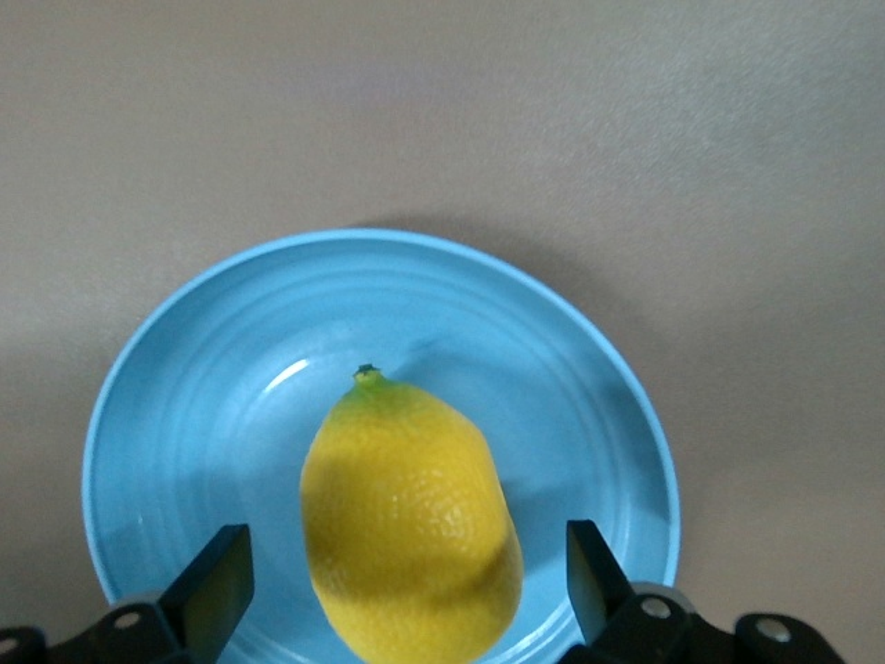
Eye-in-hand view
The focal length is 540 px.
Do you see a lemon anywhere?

yes

